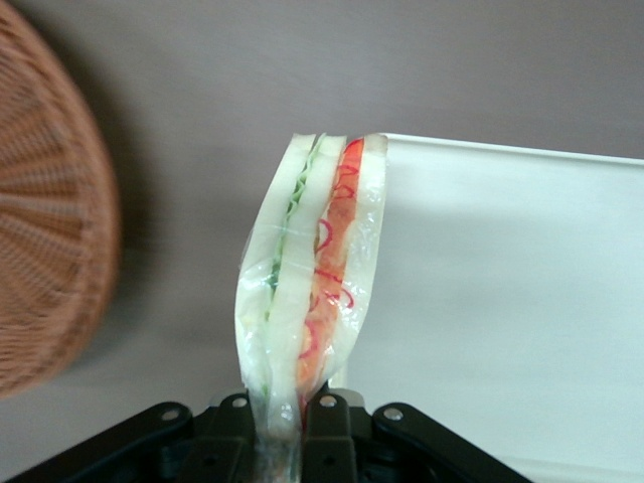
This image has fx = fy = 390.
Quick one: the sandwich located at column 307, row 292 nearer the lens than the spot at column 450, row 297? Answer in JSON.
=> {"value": true}
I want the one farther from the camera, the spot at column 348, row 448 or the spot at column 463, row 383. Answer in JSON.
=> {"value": "spot at column 463, row 383"}
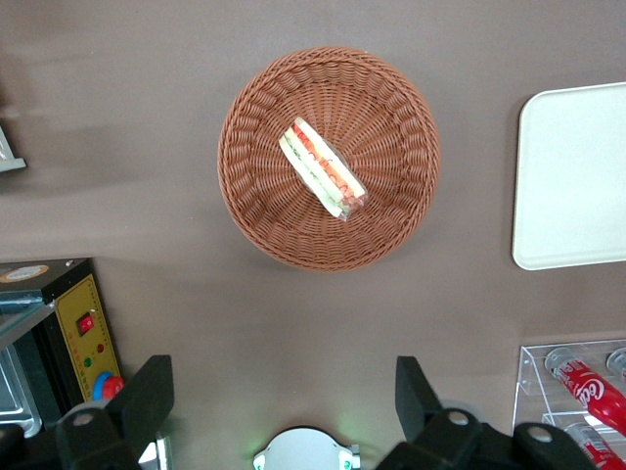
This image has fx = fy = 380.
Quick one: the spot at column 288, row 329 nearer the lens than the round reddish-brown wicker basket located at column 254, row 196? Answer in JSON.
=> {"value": false}
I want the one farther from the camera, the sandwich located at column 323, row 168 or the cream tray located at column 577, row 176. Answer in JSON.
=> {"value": "cream tray"}
